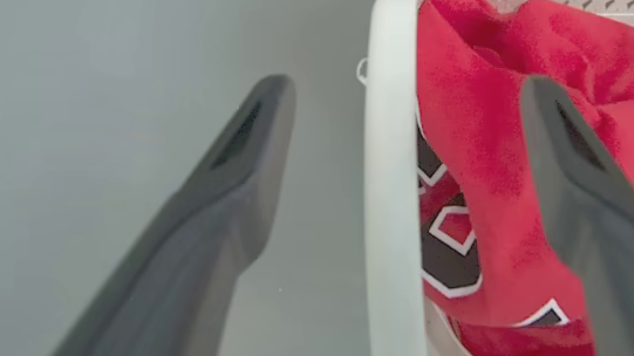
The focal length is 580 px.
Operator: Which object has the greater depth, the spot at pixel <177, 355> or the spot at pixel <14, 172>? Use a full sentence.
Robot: Between the spot at pixel <177, 355> and the spot at pixel <14, 172>, the one lying at greater depth is the spot at pixel <14, 172>.
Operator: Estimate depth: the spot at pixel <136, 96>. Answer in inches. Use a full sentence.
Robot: Seen from the camera, the spot at pixel <136, 96> lies at a depth of 10.4in.
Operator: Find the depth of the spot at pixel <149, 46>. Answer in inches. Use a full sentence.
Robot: Along the camera's viewing axis, the spot at pixel <149, 46> is 10.3in out.
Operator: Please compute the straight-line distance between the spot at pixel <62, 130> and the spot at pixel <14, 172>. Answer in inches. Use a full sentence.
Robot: Taking depth into account, the spot at pixel <62, 130> and the spot at pixel <14, 172> are 1.0in apart.
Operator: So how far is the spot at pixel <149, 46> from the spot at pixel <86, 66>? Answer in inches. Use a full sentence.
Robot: Measured point to point, the spot at pixel <149, 46> and the spot at pixel <86, 66> are 1.1in apart.
